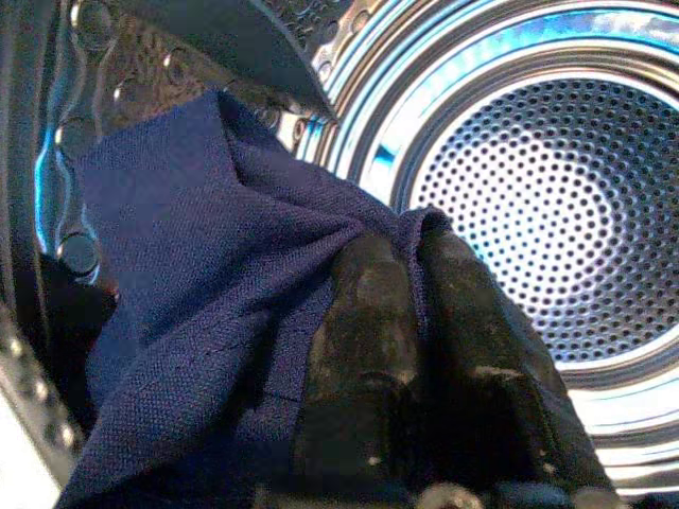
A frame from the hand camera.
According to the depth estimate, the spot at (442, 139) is 50 cm from the camera.
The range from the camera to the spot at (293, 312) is 9 cm.
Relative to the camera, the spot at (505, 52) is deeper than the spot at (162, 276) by 38 cm.
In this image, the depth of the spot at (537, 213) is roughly 48 cm.
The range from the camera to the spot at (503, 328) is 6 cm.
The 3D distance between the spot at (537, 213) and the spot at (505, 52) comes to 18 cm.
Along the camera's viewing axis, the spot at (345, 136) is 49 cm out.
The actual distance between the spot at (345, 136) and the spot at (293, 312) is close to 42 cm.
